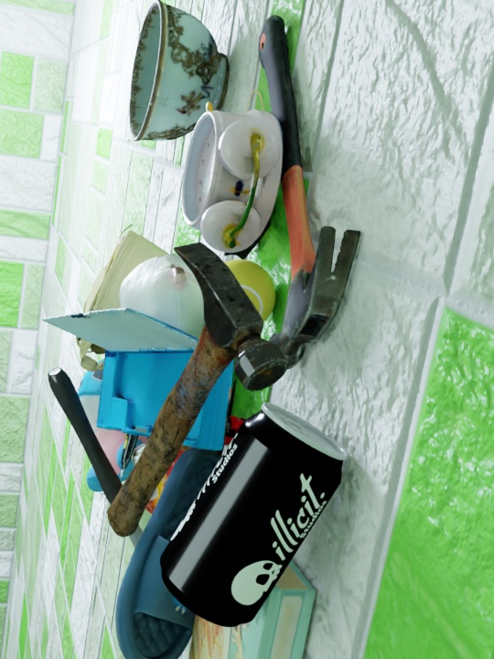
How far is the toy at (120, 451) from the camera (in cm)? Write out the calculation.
Endpoints: (90, 371), (101, 491)
Actual size ≈ 17.0 cm
Size in the image = √((101 − 90)² + (491 − 371)²) = 121 px
Focal length ≈ 840 px
Depth = focal length × actual size ÷ size in the image = 840 × 17.0 ÷ 121 = 118.0 cm
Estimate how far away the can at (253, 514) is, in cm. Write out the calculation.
Endpoints: (309, 422), (190, 611)
Actual size ≈ 15.9 cm
Size in the image = √((309 − 190)² + (611 − 422)²) = 223 px
Depth = focal length × actual size ÷ size in the image = 840 × 15.9 ÷ 223 = 59.9 cm
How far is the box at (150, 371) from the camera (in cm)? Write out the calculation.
Endpoints: (57, 328), (231, 366)
Actual size ≈ 17.3 cm
Size in the image = √((231 − 57)² + (366 − 328)²) = 178 px
Depth = focal length × actual size ÷ size in the image = 840 × 17.3 ÷ 178 = 81.6 cm
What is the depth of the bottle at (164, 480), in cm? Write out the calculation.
Endpoints: (185, 446), (147, 512)
Actual size ≈ 8.6 cm
Size in the image = √((185 − 147)² + (512 − 446)²) = 76 px
Depth = focal length × actual size ÷ size in the image = 840 × 8.6 ÷ 76 = 95.1 cm
